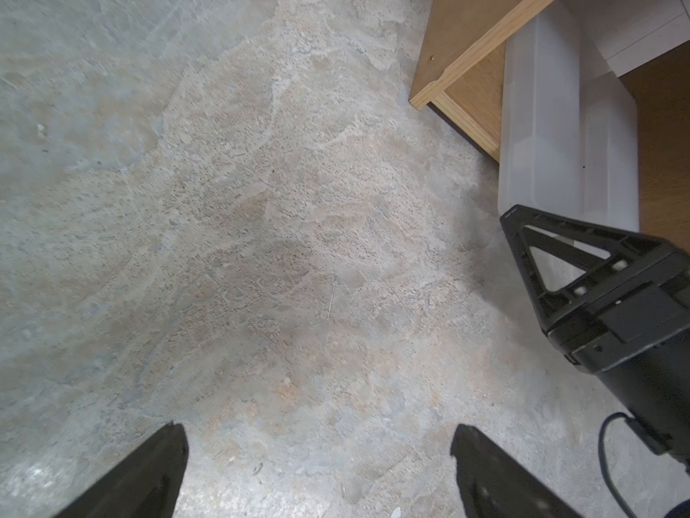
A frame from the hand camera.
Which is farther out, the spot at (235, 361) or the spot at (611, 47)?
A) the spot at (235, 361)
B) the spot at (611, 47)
B
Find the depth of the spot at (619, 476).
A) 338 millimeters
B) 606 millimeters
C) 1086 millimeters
A
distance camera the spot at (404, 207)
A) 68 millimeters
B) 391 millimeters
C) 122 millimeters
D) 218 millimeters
D
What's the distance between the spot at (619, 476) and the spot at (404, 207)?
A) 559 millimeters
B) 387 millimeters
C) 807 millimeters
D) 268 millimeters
B
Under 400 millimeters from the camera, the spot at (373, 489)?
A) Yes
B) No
A
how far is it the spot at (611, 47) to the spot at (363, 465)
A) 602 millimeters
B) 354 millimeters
A
